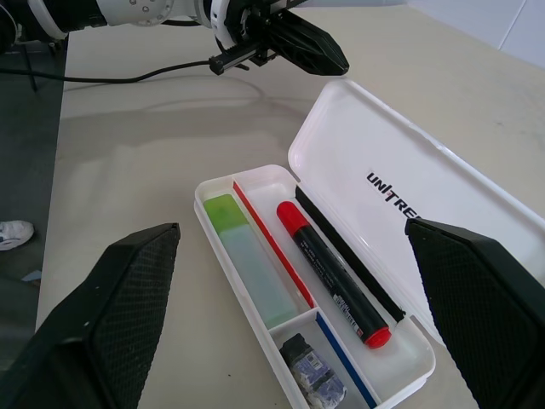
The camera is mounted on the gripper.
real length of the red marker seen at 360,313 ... 121mm
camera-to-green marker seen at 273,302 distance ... 220mm
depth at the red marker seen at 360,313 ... 202mm
